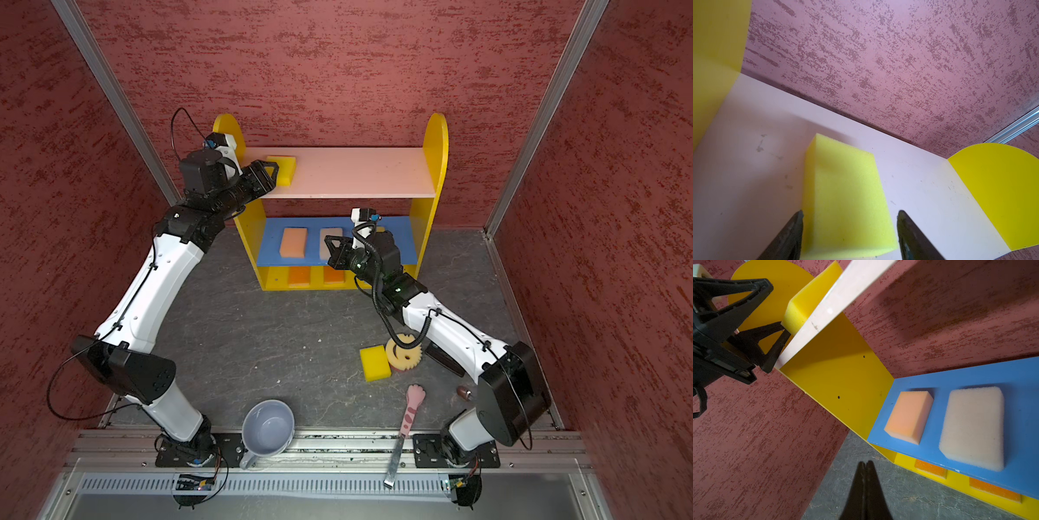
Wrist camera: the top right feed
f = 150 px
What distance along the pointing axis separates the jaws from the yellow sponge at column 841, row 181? 1.3 in
